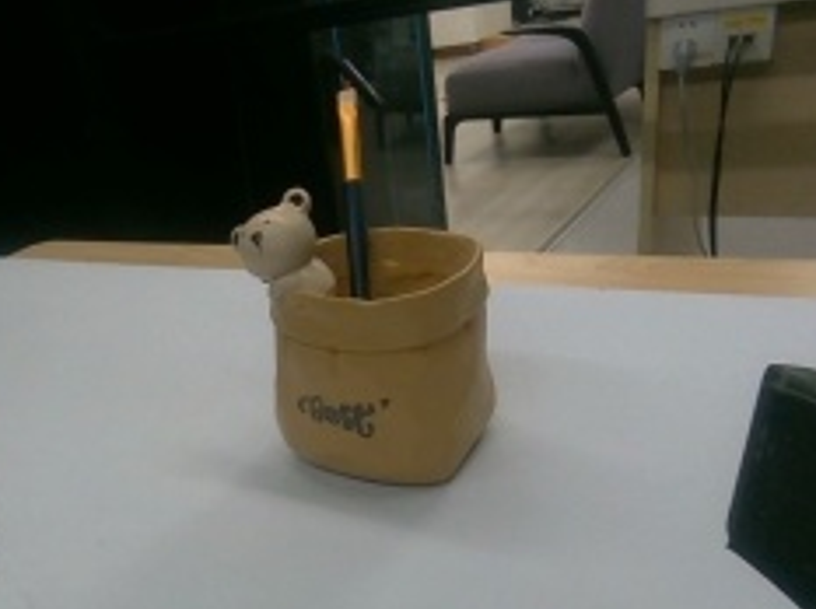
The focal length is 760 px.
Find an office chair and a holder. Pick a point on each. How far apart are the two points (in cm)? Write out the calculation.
Office chair: at (551, 75), depth ≈ 313.7 cm
Holder: at (383, 362), depth ≈ 25.6 cm
Gap across the image ≈ 171.2 cm
Depth gap = 313.7 - 25.6 = 288.1 cm
Total distance = √(gap across the image² + depth gap²) = √(171.2² + 288.1²) = 335.1 cm
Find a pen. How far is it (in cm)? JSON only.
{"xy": [351, 194], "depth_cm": 29.9}
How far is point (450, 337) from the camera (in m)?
0.26
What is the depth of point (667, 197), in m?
1.47
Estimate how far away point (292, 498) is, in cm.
29.0
